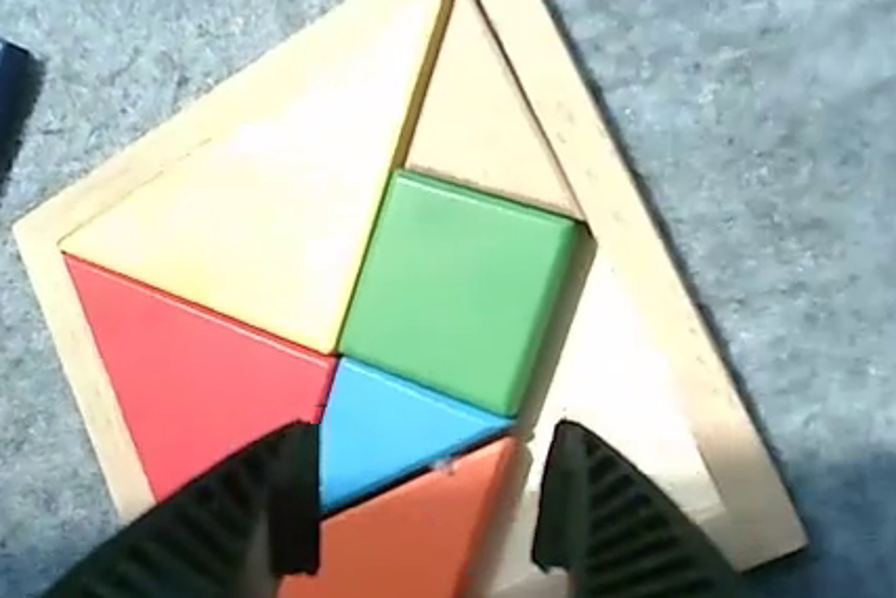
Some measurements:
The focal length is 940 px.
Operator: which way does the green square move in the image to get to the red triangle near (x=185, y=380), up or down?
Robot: down
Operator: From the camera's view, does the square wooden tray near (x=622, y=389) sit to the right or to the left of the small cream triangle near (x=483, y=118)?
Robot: right
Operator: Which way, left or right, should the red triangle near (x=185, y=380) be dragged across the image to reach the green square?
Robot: right
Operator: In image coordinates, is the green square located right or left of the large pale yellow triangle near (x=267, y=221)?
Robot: right
